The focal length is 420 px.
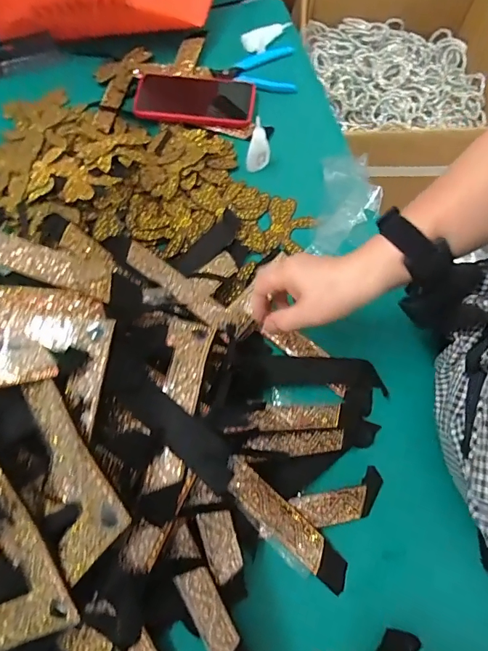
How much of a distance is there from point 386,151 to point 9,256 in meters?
0.596

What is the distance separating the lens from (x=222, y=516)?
0.371 metres

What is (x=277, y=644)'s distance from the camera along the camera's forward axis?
369mm

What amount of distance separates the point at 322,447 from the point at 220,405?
0.366 feet

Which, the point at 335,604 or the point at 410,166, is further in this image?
the point at 410,166

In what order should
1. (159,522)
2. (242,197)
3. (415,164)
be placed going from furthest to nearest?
1. (415,164)
2. (242,197)
3. (159,522)

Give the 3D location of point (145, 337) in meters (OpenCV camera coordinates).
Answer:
(-0.086, 0.010, 0.364)

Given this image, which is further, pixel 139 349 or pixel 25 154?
pixel 25 154

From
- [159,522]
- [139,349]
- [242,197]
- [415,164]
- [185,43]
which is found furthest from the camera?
[415,164]

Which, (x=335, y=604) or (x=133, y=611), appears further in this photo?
(x=335, y=604)

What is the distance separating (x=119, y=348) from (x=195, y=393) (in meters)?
0.074

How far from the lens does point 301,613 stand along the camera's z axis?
0.380 m

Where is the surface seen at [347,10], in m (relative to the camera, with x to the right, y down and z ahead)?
(0.221, -0.672, 0.891)

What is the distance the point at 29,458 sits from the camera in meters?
0.333

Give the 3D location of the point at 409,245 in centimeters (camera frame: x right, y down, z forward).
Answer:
(13.1, -6.4, 33.0)

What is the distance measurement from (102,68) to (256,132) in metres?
0.280

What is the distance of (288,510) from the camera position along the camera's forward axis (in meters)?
0.389

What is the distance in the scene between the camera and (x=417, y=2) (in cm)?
87.5

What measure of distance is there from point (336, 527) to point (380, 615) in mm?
80

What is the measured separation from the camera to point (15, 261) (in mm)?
379

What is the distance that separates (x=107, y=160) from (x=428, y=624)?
62.2 cm

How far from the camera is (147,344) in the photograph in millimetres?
361

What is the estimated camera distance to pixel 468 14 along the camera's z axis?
2.953 ft
